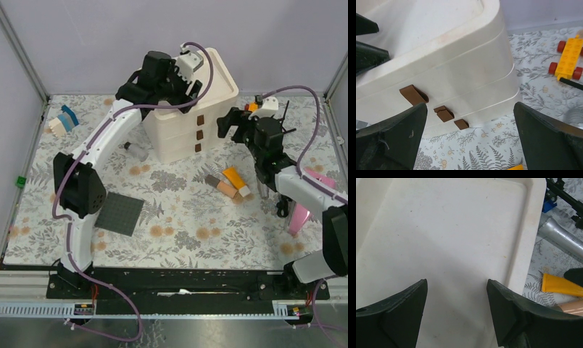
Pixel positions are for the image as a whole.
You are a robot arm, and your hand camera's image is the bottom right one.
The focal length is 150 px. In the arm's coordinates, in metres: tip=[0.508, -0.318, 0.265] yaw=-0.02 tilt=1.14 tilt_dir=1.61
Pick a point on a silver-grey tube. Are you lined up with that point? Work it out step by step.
Silver-grey tube: pixel (570, 241)
Spot straight below the gripper: (457, 285)
Error right in the image ≈ 0.240 m
Error up in the image ≈ 0.122 m
Image right, in the arm's axes = (cos(yaw), sin(yaw)) = (cos(-0.02), sin(-0.02)) = (1.000, -0.020)
Image up, in the arm's axes = (-sin(yaw), cos(yaw)) = (0.020, 1.000)
Move = error right · image right + error up · image up = 0.240 · (1.000, -0.020) + 0.122 · (0.020, 1.000) = (0.242, 0.117) m
New position = tip + move = (0.508, -0.318) + (0.242, 0.117) = (0.750, -0.201) m
Length of the move = √(0.242² + 0.117²) = 0.269 m
Lined up (within 0.02 m)? 0.269 ≥ 0.02, so no
